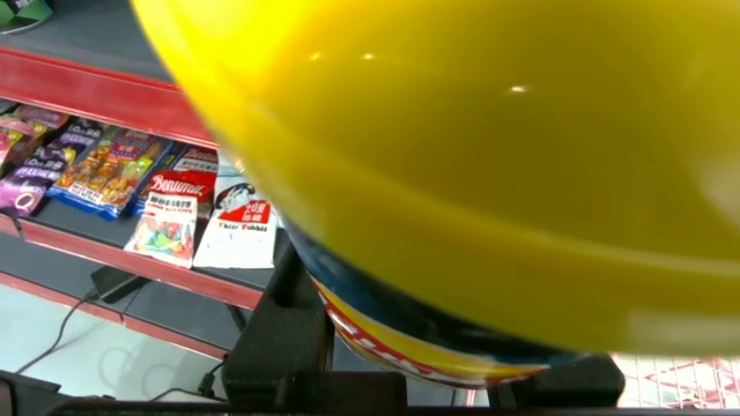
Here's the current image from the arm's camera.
If I'm looking through this camera, how far away is point x=91, y=269? I need it in centimeters. No need to be exact. Tell me briefly.

105 cm, roughly.

I'd like to know the distance between point x=91, y=269 and point x=183, y=254. I need it in centimeters. No need to be exact. Tell me briefly.

I get 64 cm.

how far apart point x=75, y=282 and point x=39, y=192
I need it in centimeters. No need to be exact. Tell me briefly.

Approximately 46 cm.

How big is the depth gap between point x=110, y=299 and point x=183, y=254? I need it in centimeters. No need to be exact. Tell me briefly.

Depth difference is 39 cm.

So how far away from us is point x=198, y=269 in this picture? I need it in centimeters. No need to be exact. Tell me briefly.

63 cm, roughly.

Estimate how far from the lens point x=128, y=67 is. I need it in centimeters. No need to be exact. Tell me briefly.

26 cm.

Can you tell me which is farther away, point x=75, y=282 or point x=39, y=192? Tell me briefly.

That's point x=75, y=282.

Checking: how far is point x=128, y=67 from point x=198, y=269? I need it in centimeters. No need to be exact. Tell me briefly.

I'd say 43 cm.

